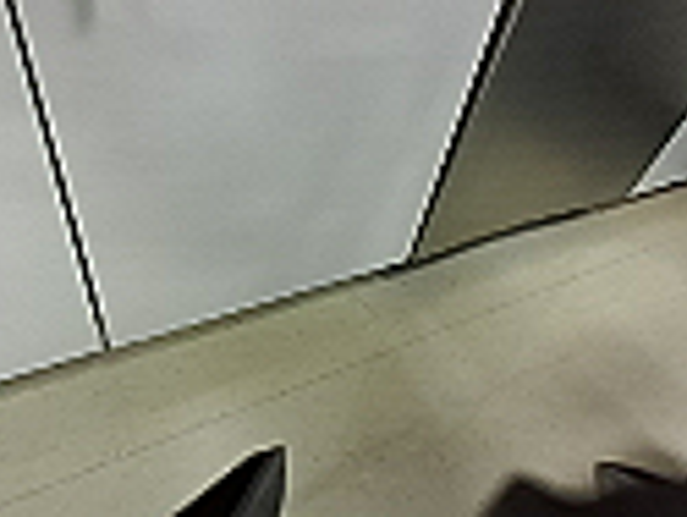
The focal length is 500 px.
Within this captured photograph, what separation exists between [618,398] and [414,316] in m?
0.384

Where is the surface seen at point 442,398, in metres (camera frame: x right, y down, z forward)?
(0.161, 0.228, 0.806)

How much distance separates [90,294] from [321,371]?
1.192 ft

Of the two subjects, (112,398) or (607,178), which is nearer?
(112,398)

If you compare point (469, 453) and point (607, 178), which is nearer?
point (469, 453)

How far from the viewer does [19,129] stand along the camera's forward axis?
430mm

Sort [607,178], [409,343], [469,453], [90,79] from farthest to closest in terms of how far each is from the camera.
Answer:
[607,178] → [409,343] → [469,453] → [90,79]

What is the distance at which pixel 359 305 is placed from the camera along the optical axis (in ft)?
3.012

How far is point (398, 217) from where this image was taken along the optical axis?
774 mm

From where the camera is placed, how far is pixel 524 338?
0.929 meters

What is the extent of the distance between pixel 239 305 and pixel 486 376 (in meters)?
0.437

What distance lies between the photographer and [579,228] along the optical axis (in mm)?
1213

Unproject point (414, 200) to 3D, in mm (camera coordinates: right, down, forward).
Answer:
(110, -89, 763)

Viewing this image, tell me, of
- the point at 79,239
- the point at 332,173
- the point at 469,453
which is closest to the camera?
the point at 79,239

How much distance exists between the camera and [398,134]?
0.646 metres

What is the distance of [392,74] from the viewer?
57.5cm

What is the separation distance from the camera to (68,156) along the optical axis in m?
0.465

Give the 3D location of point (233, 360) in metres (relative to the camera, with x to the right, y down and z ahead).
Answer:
(-0.174, 0.162, 0.798)

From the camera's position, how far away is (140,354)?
2.560 ft

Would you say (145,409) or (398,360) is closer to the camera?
(145,409)

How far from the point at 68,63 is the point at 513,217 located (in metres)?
0.778

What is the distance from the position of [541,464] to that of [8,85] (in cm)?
80.7

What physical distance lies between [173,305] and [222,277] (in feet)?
0.244
